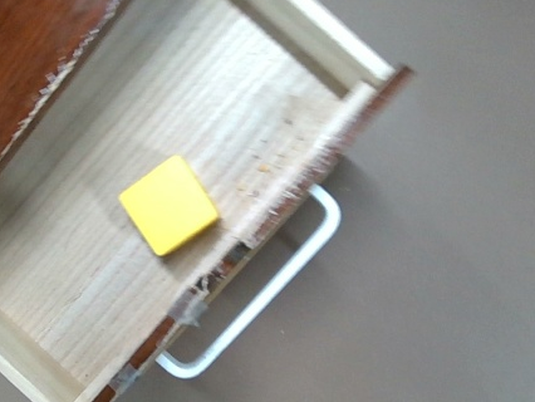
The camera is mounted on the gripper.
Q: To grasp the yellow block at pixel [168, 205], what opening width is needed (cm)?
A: 5.0 cm.
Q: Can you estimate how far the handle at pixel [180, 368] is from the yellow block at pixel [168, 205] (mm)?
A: 115 mm.
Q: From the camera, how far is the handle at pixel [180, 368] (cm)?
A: 34.4 cm.
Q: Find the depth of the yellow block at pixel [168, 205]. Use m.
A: 0.318 m.
